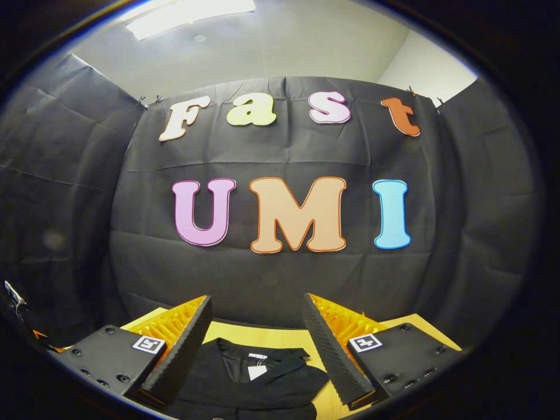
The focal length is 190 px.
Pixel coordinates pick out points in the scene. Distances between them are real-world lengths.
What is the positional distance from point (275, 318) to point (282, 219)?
16.76 inches

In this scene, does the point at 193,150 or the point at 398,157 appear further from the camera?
the point at 193,150

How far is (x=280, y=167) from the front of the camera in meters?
0.705

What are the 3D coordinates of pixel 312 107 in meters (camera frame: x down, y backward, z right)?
(-0.520, -0.741, 0.162)

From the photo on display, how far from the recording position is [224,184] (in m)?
0.708

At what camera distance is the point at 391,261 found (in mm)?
614

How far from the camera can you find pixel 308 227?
66.3cm

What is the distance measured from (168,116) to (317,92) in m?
0.769

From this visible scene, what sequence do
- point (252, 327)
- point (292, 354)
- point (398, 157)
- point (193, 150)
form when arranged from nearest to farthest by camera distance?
point (292, 354) < point (252, 327) < point (398, 157) < point (193, 150)

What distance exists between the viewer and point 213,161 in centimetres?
72.9

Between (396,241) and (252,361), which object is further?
(396,241)

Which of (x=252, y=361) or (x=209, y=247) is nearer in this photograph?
(x=252, y=361)

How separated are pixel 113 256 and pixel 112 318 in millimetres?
430

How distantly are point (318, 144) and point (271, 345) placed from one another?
823mm

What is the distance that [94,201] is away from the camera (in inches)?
23.82

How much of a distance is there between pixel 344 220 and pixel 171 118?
99.8 cm

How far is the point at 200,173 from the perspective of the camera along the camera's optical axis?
28.51 inches

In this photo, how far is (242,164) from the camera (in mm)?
717

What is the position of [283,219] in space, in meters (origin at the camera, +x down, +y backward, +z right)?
(0.034, -0.671, 0.014)

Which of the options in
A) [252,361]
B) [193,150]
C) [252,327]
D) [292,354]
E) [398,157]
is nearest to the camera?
[252,361]

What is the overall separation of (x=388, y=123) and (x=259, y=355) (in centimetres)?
109.9

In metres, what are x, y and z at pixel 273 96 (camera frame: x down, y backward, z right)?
(-0.611, -0.764, -0.006)

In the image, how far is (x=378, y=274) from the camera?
0.612 metres
